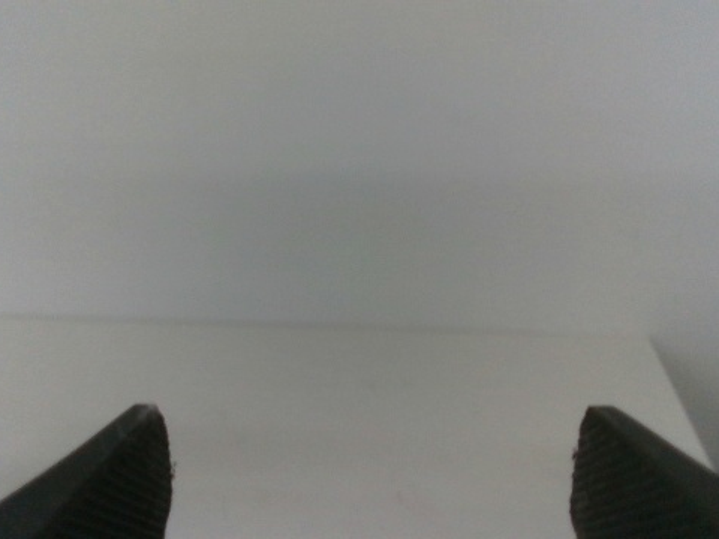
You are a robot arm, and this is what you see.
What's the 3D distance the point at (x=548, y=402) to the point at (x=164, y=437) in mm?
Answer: 510
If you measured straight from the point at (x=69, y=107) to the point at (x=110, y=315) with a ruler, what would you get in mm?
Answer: 221
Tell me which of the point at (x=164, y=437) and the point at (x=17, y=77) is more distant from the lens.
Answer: point at (x=17, y=77)
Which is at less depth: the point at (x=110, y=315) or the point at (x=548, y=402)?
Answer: point at (x=548, y=402)
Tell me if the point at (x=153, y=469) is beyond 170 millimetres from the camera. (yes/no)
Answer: No.
